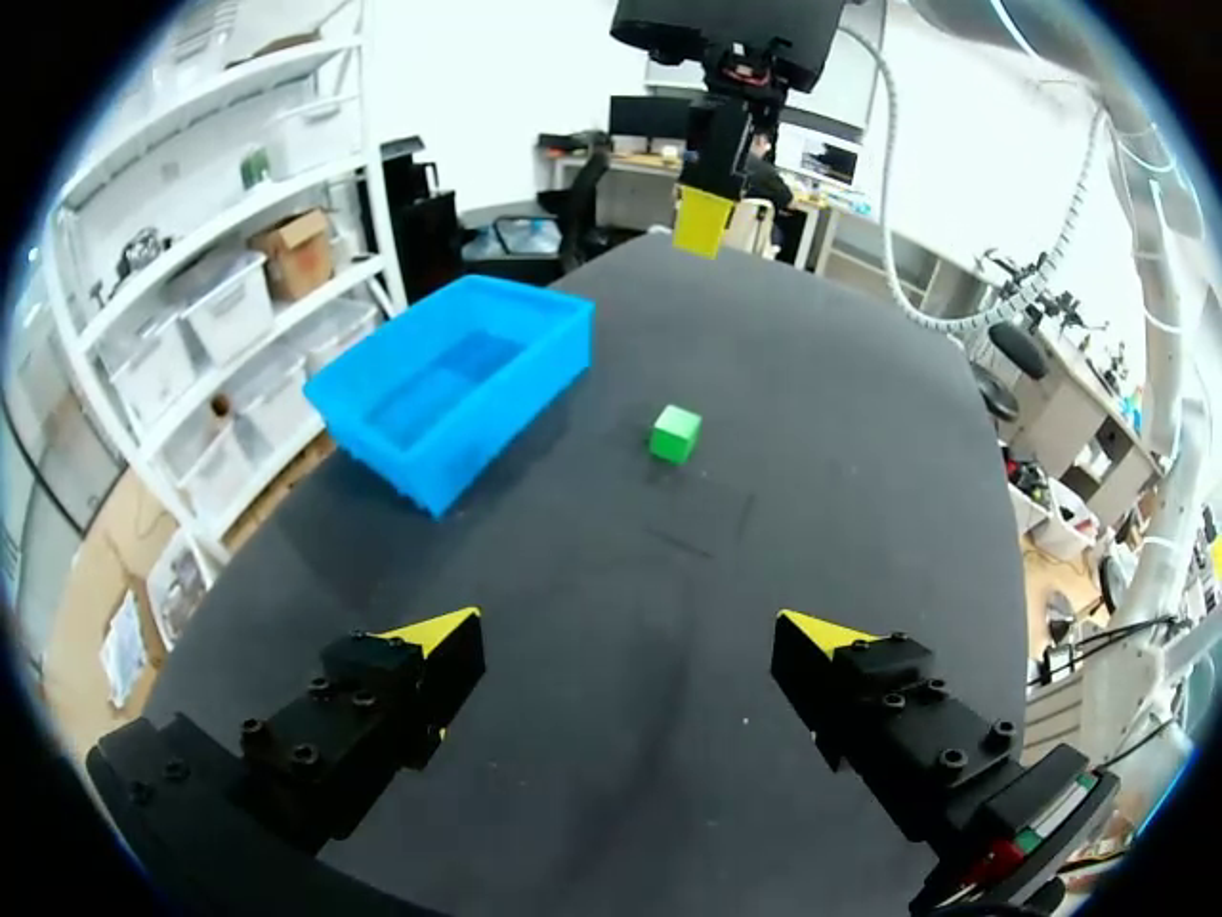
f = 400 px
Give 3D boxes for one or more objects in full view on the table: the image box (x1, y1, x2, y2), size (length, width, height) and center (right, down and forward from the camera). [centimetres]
- green cube: [649, 405, 703, 464]; [3.4, 3.1, 2.9]; [5.1, -1.7, 31.9] cm

